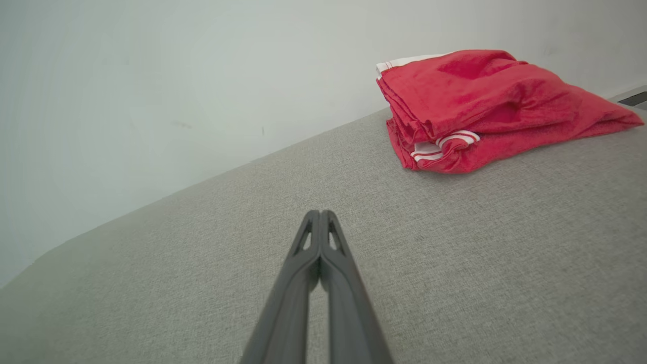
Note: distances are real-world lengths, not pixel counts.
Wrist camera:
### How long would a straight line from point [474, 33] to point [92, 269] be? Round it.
Around 85 cm.

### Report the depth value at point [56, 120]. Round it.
Around 55 cm.

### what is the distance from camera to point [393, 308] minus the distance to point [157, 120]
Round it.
Around -41 cm.

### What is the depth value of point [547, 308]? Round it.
Around 13 cm.

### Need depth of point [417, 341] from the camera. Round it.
Around 14 cm.

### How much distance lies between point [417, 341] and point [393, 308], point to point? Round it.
Around 2 cm.

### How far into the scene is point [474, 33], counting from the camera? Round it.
Around 53 cm.

